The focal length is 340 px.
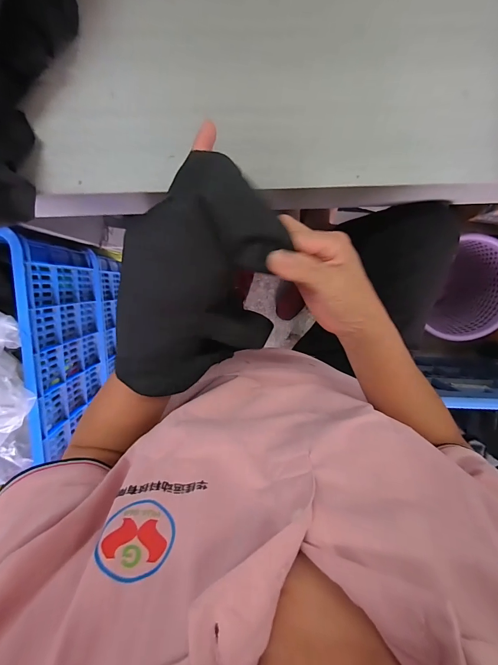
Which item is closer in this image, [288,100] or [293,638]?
[293,638]

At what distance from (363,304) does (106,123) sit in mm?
367

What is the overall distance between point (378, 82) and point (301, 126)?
0.10 m

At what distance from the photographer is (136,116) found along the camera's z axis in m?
0.42

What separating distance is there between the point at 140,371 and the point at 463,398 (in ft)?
2.52

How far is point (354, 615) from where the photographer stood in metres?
0.17

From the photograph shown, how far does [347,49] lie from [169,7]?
0.22m

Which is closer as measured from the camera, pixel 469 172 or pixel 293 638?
pixel 293 638

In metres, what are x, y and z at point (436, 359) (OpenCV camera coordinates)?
(0.660, 0.094, 1.184)

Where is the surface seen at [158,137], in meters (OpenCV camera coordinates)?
(-0.118, -0.253, 0.438)

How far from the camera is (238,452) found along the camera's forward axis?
27.1cm

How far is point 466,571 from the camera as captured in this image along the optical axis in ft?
0.61

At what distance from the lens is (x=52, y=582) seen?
19.4 centimetres

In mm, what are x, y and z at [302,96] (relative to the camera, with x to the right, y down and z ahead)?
(73, -319, 456)

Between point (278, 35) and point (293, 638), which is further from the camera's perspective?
point (278, 35)

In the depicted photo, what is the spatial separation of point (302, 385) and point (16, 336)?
486mm

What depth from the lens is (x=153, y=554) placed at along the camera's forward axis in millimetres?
200

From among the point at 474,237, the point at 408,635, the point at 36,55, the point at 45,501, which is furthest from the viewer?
the point at 474,237

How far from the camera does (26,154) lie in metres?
0.40

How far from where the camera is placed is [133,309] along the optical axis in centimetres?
30.9

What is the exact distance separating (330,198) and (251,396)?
33.7cm

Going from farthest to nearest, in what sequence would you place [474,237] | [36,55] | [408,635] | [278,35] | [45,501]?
[474,237] → [278,35] → [36,55] → [45,501] → [408,635]

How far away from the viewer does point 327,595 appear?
17.7cm
